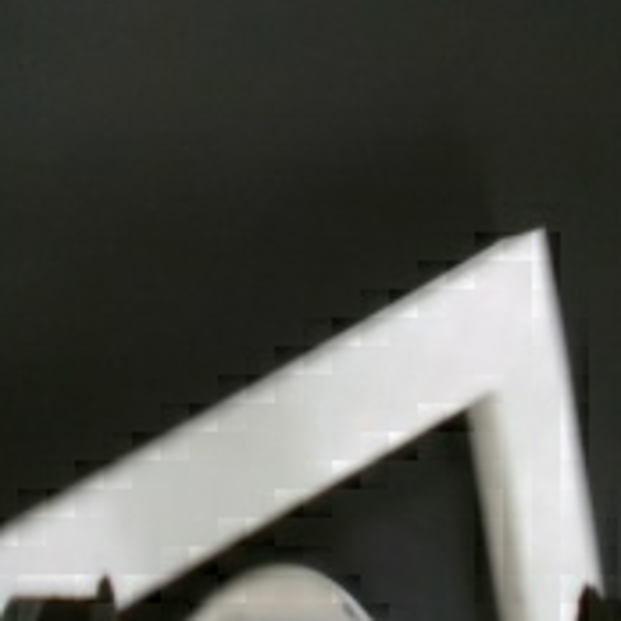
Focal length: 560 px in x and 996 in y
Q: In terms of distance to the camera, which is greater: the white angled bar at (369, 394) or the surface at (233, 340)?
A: The surface at (233, 340) is further.
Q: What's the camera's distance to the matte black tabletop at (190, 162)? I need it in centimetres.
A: Looks like 18.3 centimetres.
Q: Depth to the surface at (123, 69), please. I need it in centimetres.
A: The surface at (123, 69) sits about 18.2 centimetres away.
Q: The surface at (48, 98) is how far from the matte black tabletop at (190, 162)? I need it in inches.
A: About 1.8 inches apart.
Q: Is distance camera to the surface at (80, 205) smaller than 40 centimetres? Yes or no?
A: Yes
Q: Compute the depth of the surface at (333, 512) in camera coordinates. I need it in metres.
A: 0.185 metres, roughly.
